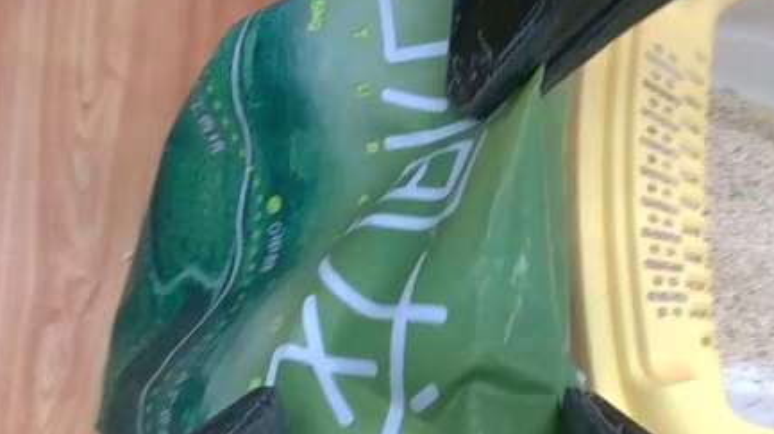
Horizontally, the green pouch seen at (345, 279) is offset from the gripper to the left.
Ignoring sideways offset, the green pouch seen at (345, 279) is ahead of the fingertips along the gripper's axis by three centimetres.
